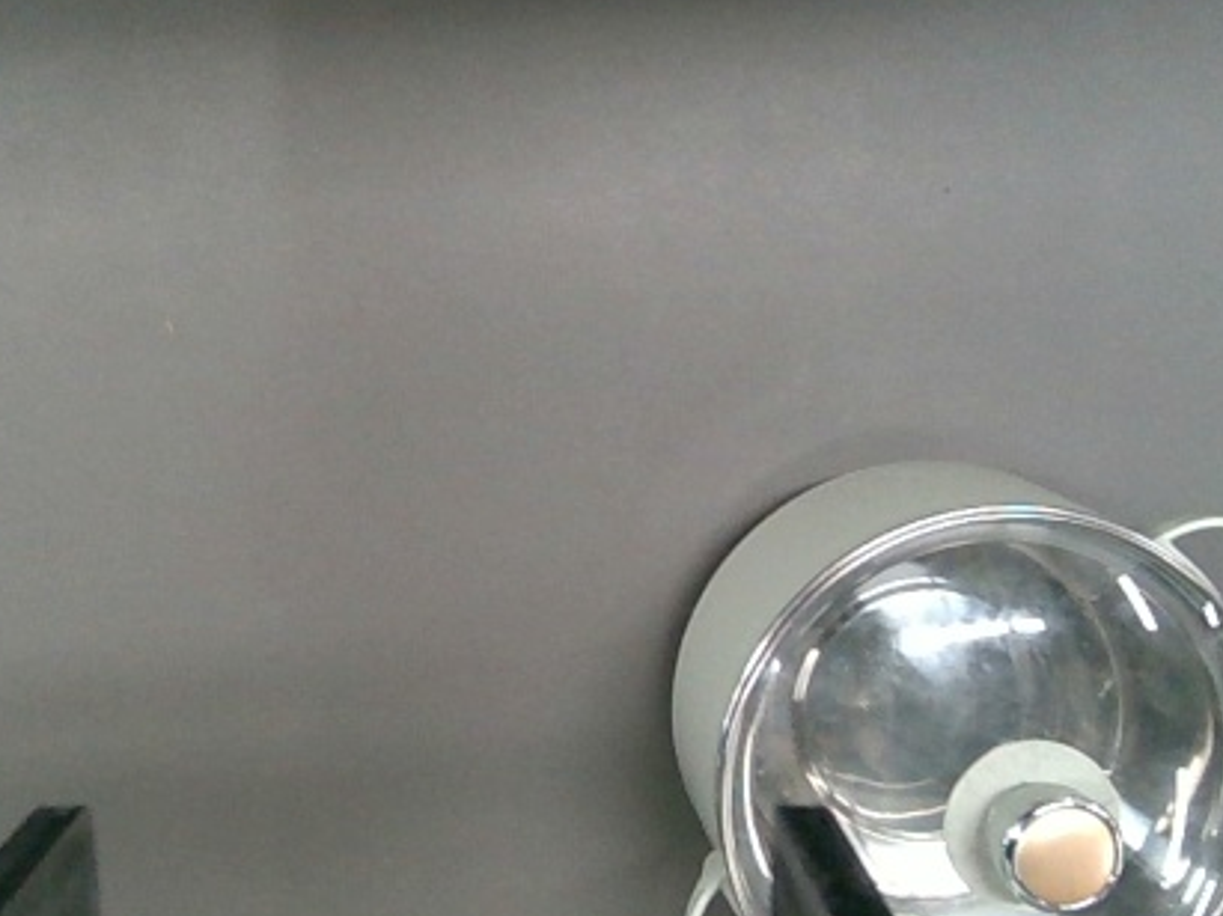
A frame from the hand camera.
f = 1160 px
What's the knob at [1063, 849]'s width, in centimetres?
4.3 cm
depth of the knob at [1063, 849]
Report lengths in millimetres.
422 mm
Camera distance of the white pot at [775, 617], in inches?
19.3 in
